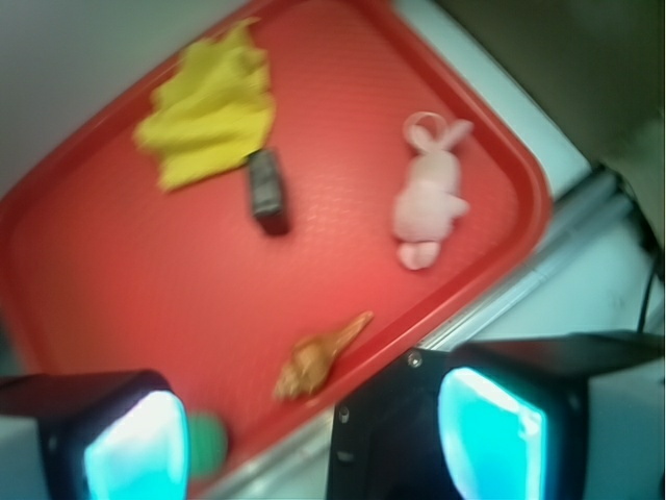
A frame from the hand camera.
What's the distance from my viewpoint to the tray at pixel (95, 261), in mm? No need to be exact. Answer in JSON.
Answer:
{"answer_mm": 277}
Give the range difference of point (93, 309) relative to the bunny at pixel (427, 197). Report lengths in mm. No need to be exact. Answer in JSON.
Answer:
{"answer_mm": 50}
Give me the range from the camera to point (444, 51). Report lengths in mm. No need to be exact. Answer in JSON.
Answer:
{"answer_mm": 276}
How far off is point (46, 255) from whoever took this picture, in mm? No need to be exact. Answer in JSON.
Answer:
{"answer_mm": 283}
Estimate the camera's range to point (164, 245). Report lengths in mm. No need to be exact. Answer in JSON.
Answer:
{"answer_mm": 272}
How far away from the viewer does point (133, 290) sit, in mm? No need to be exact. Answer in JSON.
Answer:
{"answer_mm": 270}
